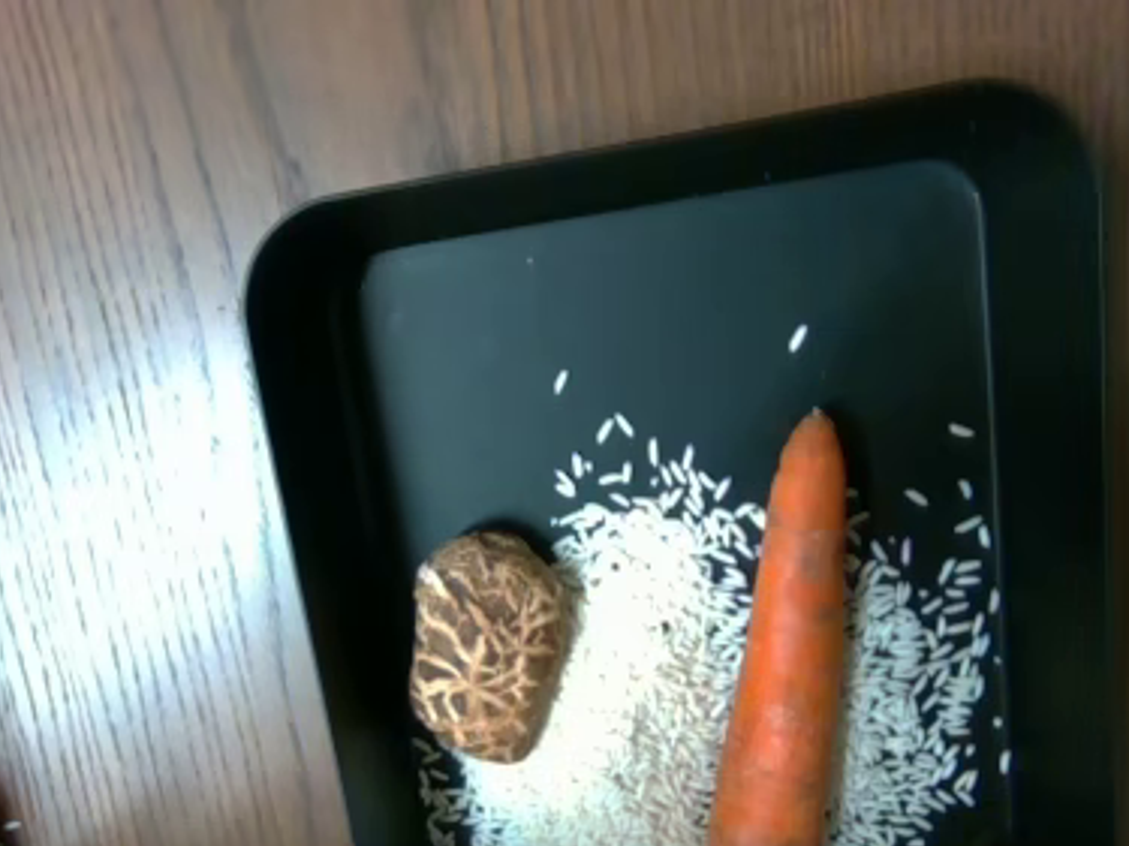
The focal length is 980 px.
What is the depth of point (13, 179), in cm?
26.9
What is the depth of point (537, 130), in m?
0.246
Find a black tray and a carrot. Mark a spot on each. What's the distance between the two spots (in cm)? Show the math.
Black tray: at (886, 221), depth ≈ 23.7 cm
Carrot: at (772, 772), depth ≈ 24.9 cm
Gap in the image plane ≈ 13.9 cm
Depth gap = 24.9 - 23.7 = 1.2 cm
Total distance = √(gap in the image plane² + depth gap²) = √(13.9² + 1.2²) = 14.0 cm
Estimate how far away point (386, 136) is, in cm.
25.2
